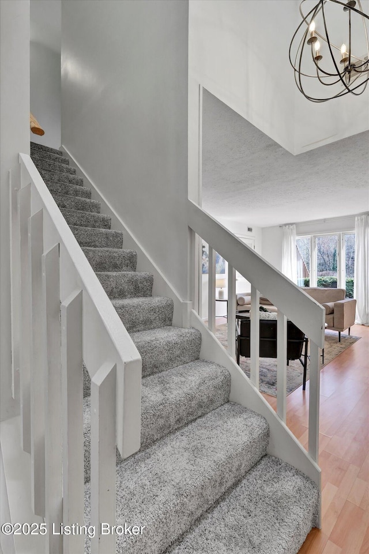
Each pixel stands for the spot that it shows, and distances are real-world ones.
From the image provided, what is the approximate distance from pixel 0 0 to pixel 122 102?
1.42m

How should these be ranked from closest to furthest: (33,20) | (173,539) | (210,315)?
(173,539)
(210,315)
(33,20)

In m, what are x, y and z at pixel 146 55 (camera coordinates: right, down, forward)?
(-0.30, -1.75, 2.16)

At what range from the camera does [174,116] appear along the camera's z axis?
1876mm

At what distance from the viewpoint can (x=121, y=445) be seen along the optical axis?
0.43 m

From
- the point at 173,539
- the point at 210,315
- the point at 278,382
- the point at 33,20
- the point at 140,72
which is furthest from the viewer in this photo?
the point at 33,20

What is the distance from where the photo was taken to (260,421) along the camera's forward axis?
1.37 metres

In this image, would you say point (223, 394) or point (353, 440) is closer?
point (223, 394)

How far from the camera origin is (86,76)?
2998mm

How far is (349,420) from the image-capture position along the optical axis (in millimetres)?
2189

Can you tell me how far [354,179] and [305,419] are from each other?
3.21 metres

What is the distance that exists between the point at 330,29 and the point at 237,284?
219 inches

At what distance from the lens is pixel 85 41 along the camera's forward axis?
298cm

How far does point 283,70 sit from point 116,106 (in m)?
1.56

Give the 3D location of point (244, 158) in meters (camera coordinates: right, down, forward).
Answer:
(0.66, -1.30, 3.03)

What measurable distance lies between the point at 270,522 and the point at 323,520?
1.52 ft

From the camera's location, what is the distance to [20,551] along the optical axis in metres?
0.74

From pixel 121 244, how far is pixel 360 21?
279 centimetres

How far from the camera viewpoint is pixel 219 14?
76.0 inches

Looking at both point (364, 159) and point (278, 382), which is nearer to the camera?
point (278, 382)

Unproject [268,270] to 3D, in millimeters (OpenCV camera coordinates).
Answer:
(436, -36, 1424)

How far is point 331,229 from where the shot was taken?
268 inches

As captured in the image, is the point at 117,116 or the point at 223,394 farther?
the point at 117,116
